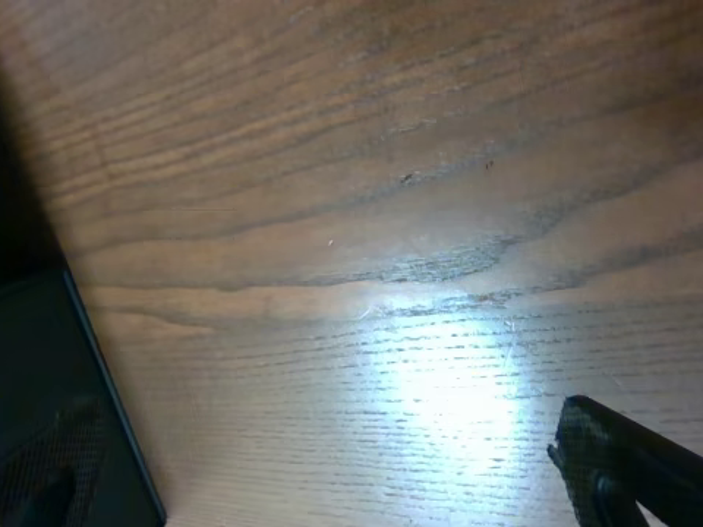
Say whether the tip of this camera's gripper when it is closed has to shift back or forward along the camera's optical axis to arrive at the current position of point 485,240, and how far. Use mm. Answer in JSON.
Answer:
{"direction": "forward", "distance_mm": 75}

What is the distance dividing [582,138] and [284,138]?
103 millimetres

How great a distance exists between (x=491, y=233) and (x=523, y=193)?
1.7 centimetres

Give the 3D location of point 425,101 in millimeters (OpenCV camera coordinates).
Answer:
(25, -54, 161)

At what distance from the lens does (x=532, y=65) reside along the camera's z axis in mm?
146

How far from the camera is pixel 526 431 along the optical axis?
0.620 ft

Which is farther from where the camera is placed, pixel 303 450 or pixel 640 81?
pixel 303 450

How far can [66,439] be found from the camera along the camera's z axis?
0.080 meters

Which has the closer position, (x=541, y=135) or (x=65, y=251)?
(x=541, y=135)

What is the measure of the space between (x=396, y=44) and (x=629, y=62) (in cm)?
6.9

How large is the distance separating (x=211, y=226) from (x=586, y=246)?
0.149 meters

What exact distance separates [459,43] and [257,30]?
7.4 centimetres

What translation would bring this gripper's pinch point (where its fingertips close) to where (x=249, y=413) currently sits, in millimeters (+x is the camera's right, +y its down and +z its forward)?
(-47, 42, 146)

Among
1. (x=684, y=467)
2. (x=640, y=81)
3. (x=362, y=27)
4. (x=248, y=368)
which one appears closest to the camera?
(x=684, y=467)

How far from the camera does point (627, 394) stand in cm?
17.0

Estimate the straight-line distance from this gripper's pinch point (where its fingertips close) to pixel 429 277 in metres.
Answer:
0.098

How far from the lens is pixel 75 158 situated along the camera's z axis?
0.226 metres

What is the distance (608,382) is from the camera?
6.73 inches

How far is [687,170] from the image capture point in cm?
14.2

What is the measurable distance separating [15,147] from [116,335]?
11.3cm

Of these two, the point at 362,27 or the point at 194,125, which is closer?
the point at 362,27

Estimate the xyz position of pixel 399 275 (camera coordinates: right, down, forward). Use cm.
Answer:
(1.8, 0.5, 18.6)

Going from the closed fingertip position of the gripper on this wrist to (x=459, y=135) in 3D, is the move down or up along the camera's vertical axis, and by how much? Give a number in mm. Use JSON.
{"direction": "up", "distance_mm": 77}

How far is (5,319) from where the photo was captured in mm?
223

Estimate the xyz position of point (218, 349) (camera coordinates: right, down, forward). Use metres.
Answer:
(-0.066, 0.043, 0.234)

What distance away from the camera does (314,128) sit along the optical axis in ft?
0.583

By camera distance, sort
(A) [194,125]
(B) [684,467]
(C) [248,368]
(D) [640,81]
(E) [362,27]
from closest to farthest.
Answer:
(B) [684,467] → (D) [640,81] → (E) [362,27] → (A) [194,125] → (C) [248,368]
